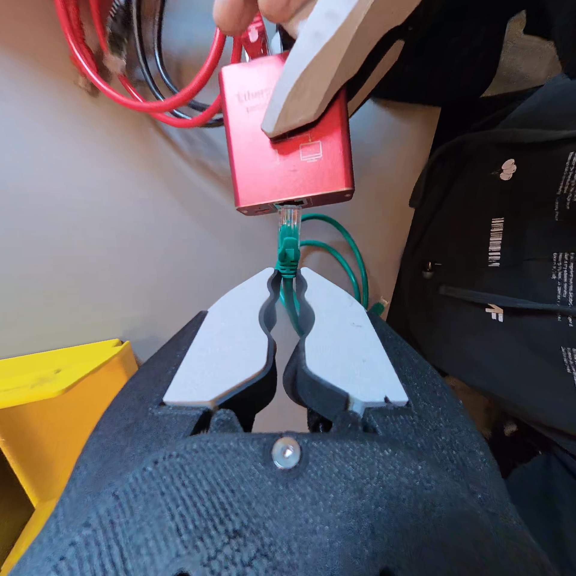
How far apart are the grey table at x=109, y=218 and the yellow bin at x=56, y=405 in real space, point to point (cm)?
20.6 cm
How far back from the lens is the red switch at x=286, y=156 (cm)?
11.0 cm
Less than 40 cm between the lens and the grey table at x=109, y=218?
yes
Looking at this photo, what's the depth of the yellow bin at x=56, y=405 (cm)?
25.5 cm
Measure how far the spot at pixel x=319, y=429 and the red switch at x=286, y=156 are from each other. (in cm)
36.6 cm
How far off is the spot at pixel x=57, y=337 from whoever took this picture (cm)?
23.9 cm
